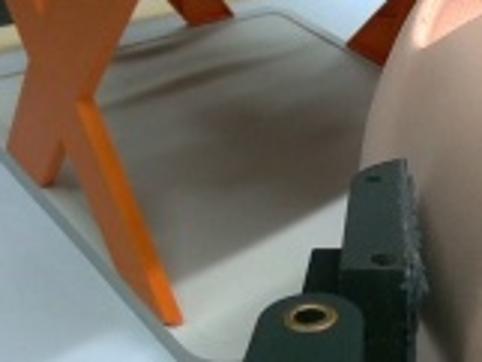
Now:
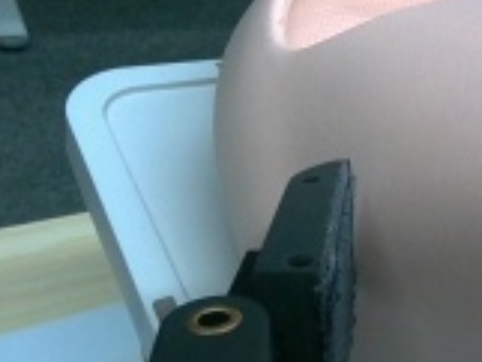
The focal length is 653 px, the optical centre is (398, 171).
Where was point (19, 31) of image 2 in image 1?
out of view
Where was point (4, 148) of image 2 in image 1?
out of view
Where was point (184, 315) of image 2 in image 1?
on the gripper
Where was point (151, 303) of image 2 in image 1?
out of view
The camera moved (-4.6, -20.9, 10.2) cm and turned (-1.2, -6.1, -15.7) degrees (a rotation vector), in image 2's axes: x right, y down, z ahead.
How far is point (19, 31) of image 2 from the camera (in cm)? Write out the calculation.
In image 1: out of view, so can't triangulate
Depth ~ 144.9 cm
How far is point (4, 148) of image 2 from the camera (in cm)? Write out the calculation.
In image 1: out of view, so can't triangulate
Depth ~ 126.0 cm
